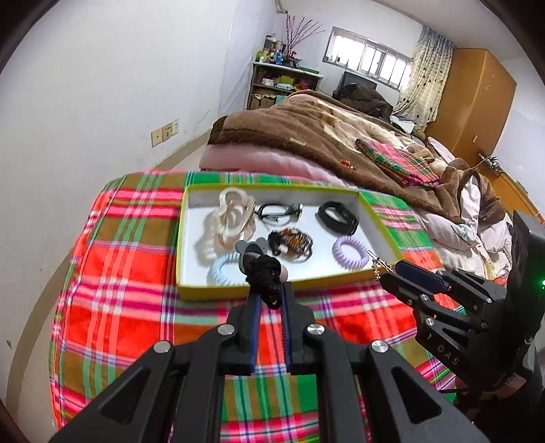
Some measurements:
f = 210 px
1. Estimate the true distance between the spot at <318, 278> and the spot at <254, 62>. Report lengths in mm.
around 2319 mm
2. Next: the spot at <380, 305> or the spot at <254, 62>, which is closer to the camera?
the spot at <380, 305>
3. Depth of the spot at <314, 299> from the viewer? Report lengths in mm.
around 217 mm
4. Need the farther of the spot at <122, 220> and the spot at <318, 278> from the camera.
the spot at <122, 220>
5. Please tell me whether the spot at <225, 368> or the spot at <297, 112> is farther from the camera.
the spot at <297, 112>
